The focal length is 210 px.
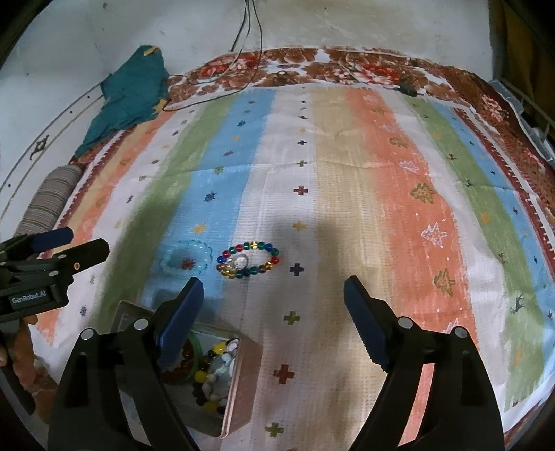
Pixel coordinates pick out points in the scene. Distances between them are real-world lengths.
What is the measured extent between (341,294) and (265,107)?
0.47 metres

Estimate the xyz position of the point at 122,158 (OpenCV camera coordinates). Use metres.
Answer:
(-0.440, -0.194, 0.468)

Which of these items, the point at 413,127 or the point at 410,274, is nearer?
the point at 410,274

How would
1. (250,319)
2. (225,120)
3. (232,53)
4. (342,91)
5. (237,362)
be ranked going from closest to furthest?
(237,362), (250,319), (225,120), (342,91), (232,53)

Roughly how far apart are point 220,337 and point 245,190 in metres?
0.21

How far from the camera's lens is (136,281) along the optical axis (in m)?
0.24

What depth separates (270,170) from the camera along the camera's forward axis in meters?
0.33

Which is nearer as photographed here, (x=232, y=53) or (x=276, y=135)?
(x=276, y=135)

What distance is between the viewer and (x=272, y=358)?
176 mm

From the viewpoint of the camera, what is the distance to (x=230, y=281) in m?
0.24

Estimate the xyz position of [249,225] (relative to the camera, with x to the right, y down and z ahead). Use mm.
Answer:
(-36, -2, 278)

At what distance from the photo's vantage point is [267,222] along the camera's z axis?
276 mm

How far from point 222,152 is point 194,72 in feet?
2.37

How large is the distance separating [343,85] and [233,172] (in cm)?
48.7

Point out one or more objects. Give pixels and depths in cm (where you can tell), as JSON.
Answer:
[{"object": "small metal box", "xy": [243, 392], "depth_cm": 12.6}, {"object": "light blue bead bracelet", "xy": [186, 258]}, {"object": "multicoloured bead bracelet", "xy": [250, 260]}]

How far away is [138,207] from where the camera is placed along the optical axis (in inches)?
13.05

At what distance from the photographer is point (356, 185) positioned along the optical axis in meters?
0.29

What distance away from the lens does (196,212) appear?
0.31 meters
